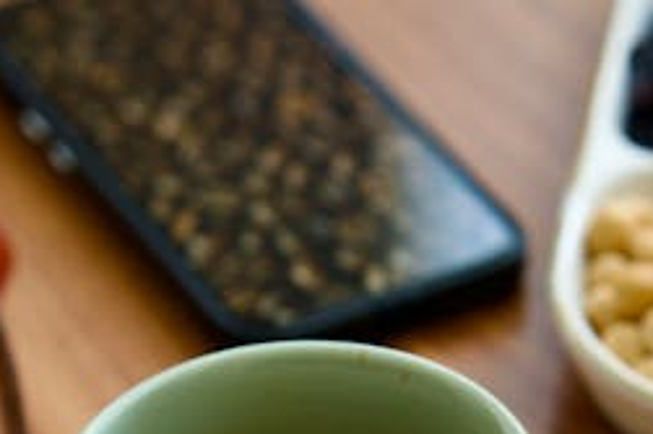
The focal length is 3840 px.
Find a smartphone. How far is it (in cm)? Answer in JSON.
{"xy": [248, 146], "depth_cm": 88.6}
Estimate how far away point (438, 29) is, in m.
0.95
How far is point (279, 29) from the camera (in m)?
0.93
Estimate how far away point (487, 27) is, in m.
0.95
